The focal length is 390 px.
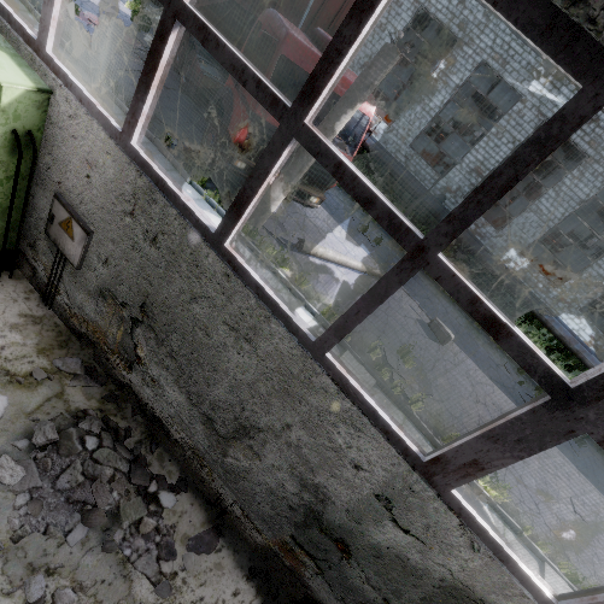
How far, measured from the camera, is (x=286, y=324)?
3362mm

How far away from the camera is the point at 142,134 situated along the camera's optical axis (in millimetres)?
3629

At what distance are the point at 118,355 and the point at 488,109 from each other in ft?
139

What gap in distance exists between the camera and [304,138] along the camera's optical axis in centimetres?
286

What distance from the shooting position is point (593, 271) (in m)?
22.2

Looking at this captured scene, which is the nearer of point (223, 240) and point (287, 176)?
point (223, 240)

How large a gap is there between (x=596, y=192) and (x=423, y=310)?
48.9 feet

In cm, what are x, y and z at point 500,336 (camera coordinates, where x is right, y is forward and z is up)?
(129, 262, -24)

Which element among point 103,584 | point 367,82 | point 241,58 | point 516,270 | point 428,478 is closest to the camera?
point 241,58

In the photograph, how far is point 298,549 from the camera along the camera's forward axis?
4.04 meters

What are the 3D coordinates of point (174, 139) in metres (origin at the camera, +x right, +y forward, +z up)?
(-3.31, 10.05, 4.12)

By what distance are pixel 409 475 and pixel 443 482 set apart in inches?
10.2

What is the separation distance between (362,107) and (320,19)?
3527 millimetres

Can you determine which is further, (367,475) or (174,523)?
(174,523)

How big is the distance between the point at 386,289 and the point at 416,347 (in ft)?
29.3

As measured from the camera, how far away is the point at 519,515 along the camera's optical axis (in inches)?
345

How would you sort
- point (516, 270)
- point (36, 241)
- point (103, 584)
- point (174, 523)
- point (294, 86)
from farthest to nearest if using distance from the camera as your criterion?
1. point (516, 270)
2. point (294, 86)
3. point (36, 241)
4. point (174, 523)
5. point (103, 584)

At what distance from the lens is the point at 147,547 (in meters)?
3.77

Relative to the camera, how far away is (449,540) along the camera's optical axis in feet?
10.4

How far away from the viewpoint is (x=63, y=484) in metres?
3.65

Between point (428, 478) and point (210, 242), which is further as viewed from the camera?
point (210, 242)

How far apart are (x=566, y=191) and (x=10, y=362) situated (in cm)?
2542

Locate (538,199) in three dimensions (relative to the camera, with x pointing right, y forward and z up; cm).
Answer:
(1275, 2259, 543)
